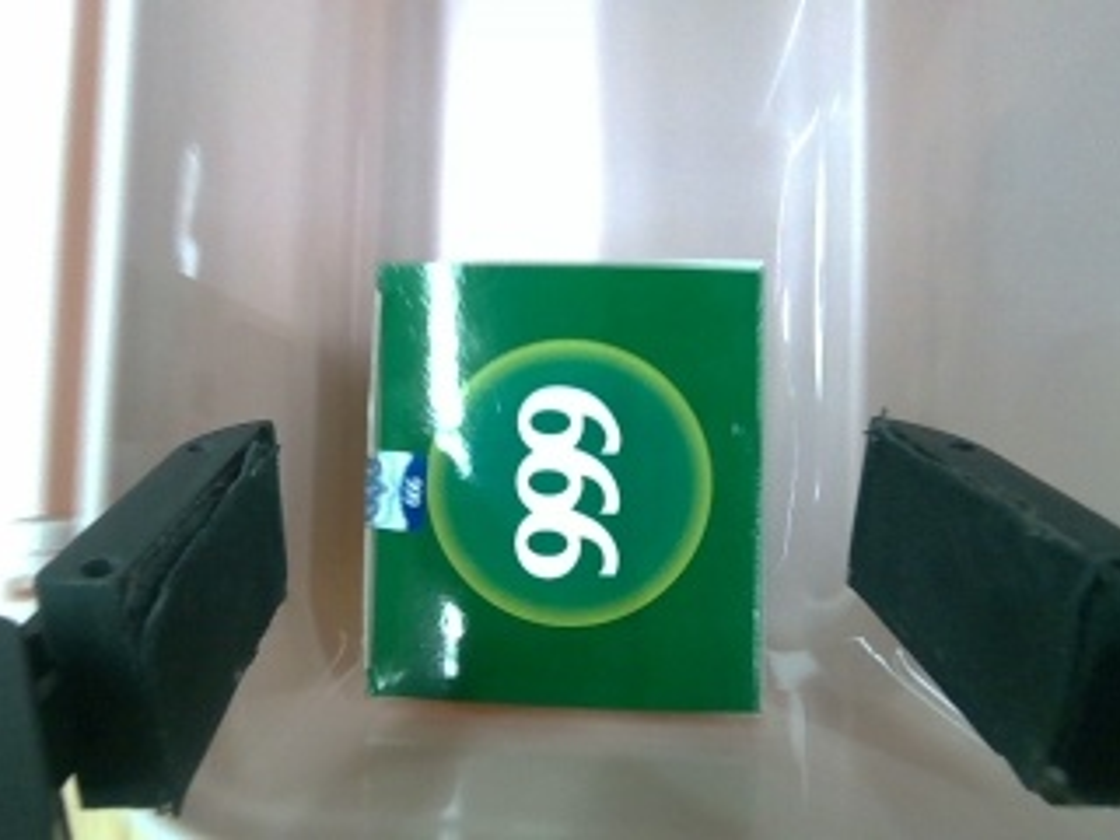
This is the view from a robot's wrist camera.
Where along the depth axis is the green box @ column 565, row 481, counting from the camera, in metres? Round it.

0.15 metres

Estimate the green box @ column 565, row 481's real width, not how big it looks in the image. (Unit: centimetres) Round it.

8 centimetres

